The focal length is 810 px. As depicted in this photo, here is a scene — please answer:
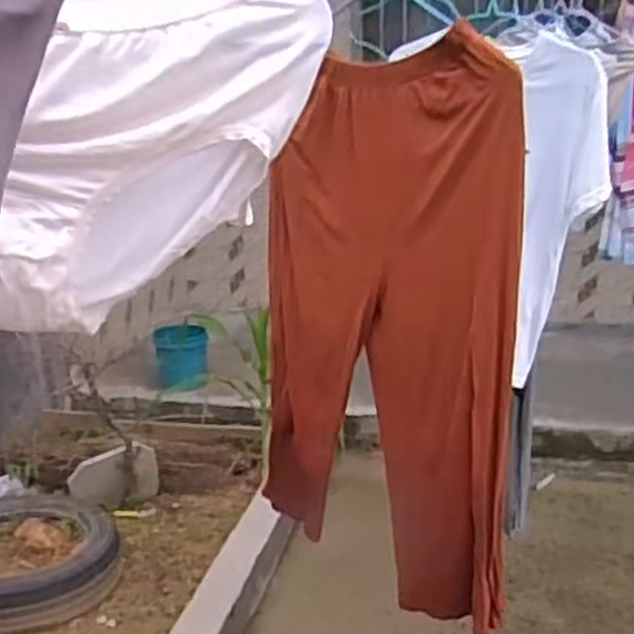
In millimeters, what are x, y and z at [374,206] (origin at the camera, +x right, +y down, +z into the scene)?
(79, -147, 1176)

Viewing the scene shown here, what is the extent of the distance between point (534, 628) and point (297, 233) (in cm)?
158.7

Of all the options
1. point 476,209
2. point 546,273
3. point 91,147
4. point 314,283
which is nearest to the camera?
point 91,147

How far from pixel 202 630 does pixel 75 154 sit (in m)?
1.908

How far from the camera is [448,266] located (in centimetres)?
109.1

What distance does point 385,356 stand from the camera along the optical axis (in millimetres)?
1213

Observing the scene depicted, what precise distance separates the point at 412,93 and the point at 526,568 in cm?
204.4

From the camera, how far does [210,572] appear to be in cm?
248.5

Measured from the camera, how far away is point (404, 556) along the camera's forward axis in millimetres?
1284

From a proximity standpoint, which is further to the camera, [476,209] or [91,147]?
[476,209]

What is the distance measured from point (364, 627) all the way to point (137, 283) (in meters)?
2.112

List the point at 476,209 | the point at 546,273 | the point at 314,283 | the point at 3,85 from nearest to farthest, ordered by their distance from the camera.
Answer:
1. the point at 3,85
2. the point at 476,209
3. the point at 314,283
4. the point at 546,273

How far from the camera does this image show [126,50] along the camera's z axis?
0.580 meters

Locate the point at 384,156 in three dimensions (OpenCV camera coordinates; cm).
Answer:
(9.0, -20.9, 114.6)

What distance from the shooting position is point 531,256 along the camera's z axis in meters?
1.584

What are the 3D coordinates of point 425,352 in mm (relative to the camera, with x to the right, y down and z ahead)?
(152, 54, 1146)

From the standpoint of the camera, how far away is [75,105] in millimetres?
574

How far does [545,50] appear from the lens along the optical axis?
58.77 inches

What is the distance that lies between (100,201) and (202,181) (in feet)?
0.247

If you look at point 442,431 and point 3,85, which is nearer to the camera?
point 3,85

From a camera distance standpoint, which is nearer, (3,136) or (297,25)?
(3,136)

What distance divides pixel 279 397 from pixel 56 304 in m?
0.871

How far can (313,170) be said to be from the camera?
1.255 meters
